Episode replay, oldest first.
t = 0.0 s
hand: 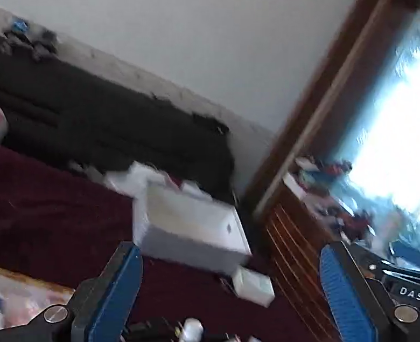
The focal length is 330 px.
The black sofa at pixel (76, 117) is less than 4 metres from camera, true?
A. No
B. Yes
B. Yes
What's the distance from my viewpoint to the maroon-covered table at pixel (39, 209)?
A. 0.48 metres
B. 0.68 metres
B. 0.68 metres
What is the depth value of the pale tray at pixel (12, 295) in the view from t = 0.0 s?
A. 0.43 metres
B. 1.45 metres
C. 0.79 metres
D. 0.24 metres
A. 0.43 metres
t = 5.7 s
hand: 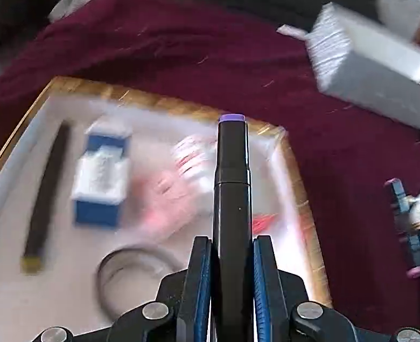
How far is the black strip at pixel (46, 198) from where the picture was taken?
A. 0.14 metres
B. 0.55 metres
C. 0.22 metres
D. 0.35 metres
C. 0.22 metres
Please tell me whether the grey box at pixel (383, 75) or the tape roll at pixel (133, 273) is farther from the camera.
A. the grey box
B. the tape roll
A. the grey box
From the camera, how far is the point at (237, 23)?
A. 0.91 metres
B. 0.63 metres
B. 0.63 metres
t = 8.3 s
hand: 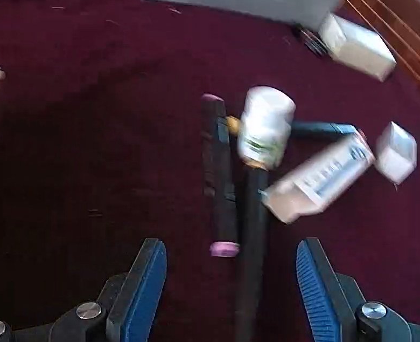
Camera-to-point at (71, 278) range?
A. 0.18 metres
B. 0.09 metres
A. 0.18 metres
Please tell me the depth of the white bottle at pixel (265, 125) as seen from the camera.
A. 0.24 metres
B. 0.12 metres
A. 0.24 metres
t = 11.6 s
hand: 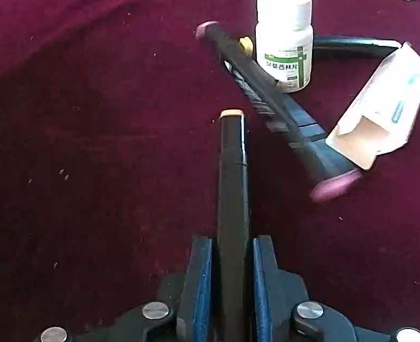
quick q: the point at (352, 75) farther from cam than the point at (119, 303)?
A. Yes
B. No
A. Yes
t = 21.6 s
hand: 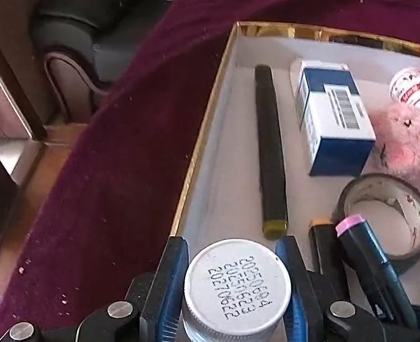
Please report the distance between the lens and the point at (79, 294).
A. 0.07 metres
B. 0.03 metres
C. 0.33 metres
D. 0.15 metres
D. 0.15 metres
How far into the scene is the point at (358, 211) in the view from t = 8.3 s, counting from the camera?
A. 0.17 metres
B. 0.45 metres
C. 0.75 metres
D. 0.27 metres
D. 0.27 metres
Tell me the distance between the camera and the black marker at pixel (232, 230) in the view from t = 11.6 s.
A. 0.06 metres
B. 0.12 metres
B. 0.12 metres
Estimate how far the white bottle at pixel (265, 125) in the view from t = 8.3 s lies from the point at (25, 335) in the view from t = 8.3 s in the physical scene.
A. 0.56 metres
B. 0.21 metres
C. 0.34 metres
B. 0.21 metres
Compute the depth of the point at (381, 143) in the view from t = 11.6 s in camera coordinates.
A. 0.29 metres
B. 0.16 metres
B. 0.16 metres
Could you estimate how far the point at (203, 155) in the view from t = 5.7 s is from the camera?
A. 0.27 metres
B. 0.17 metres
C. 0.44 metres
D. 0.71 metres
A. 0.27 metres
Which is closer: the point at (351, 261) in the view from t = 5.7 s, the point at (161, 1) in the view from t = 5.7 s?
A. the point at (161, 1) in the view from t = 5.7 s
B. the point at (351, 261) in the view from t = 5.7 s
B. the point at (351, 261) in the view from t = 5.7 s
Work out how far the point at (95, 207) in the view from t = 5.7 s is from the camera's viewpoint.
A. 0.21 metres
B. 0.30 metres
A. 0.21 metres
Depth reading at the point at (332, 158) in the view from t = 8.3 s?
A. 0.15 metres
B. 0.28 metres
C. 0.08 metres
B. 0.28 metres
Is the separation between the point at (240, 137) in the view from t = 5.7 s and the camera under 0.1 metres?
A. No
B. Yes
A. No
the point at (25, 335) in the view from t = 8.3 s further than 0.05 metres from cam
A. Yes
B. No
A. Yes
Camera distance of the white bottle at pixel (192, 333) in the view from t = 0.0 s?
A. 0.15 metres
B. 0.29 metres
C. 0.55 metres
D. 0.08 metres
C. 0.55 metres
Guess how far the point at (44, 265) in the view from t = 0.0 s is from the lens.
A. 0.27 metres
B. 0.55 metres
B. 0.55 metres
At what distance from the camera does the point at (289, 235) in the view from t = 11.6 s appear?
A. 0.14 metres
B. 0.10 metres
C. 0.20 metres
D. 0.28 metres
A. 0.14 metres
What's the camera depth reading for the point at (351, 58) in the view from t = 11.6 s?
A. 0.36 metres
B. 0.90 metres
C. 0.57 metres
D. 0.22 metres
D. 0.22 metres
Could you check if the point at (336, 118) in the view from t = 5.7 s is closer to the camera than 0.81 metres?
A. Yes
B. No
A. Yes
